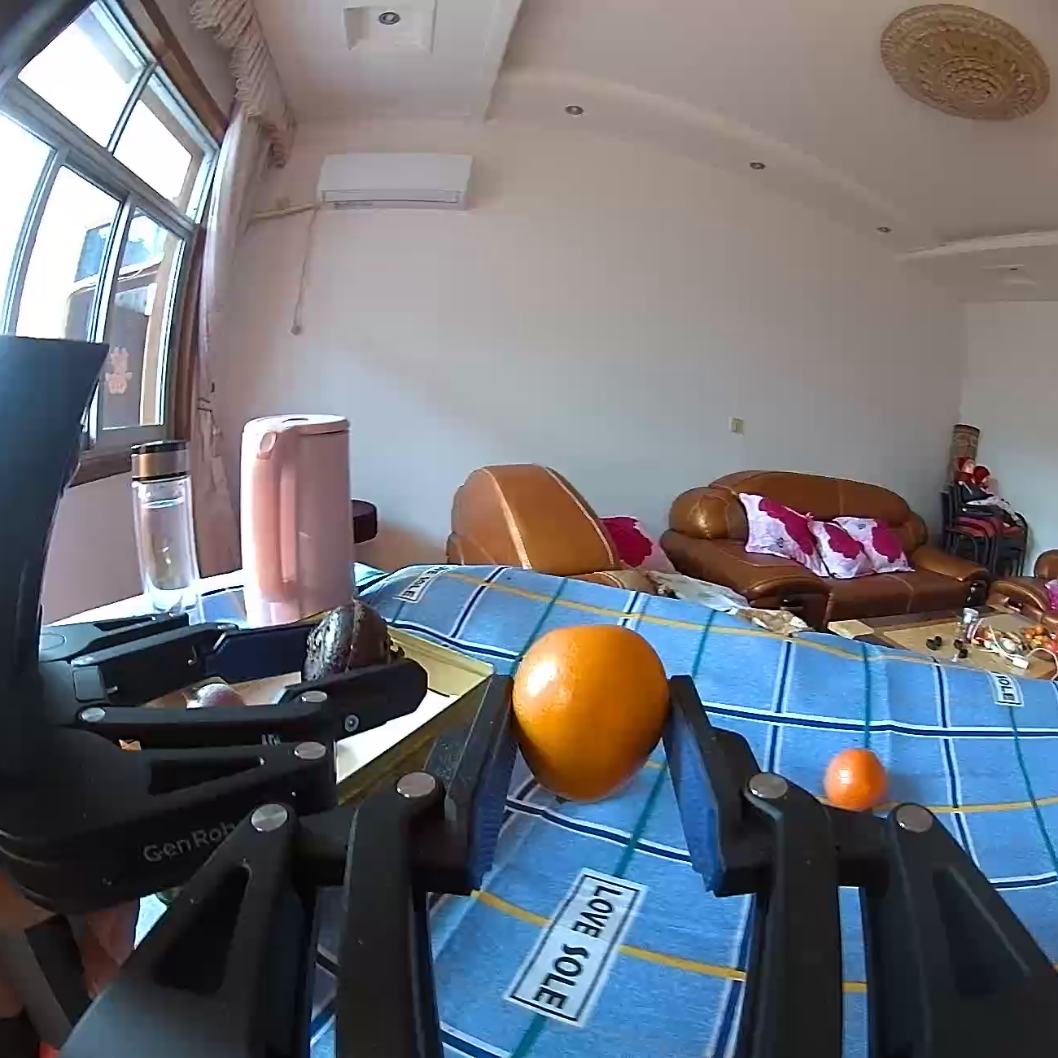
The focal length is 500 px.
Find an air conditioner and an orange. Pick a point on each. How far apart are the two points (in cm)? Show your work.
Air conditioner: pixel (384, 181), depth ≈ 181.2 cm
Orange: pixel (588, 684), depth ≈ 10.0 cm
Gap across the image ≈ 216.7 cm
Depth gap = 181.2 - 10.0 = 171.2 cm
Straight-line distance = √(gap across the image² + depth gap²) = √(216.7² + 171.2²) = 276.2 cm
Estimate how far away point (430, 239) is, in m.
2.105
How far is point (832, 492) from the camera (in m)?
2.877
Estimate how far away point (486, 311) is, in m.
2.309
